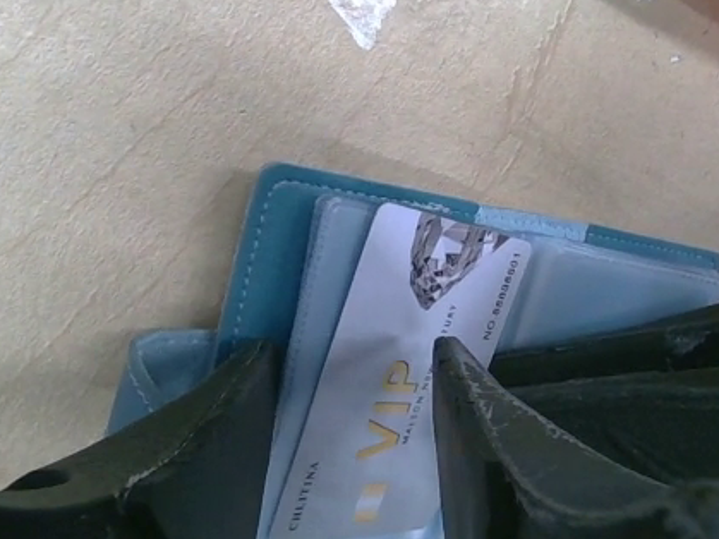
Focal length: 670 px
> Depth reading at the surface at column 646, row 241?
The surface at column 646, row 241 has a depth from the camera of 20 centimetres.
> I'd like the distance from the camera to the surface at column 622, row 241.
From the viewpoint of this photo, the surface at column 622, row 241 is 19 centimetres away.
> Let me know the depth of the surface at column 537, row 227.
The camera is separated from the surface at column 537, row 227 by 18 centimetres.
